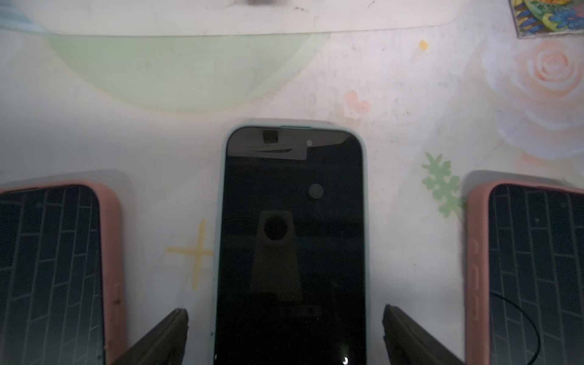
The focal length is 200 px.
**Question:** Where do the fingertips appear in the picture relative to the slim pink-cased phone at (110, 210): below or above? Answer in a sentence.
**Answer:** The fingertips appear below the slim pink-cased phone at (110, 210) in the picture.

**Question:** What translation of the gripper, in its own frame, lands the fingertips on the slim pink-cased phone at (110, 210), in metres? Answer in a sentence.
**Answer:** Relative to the gripper's fingertips, the slim pink-cased phone at (110, 210) is positioned 0.084 m to the left, 0.038 m up and 0.022 m forward.

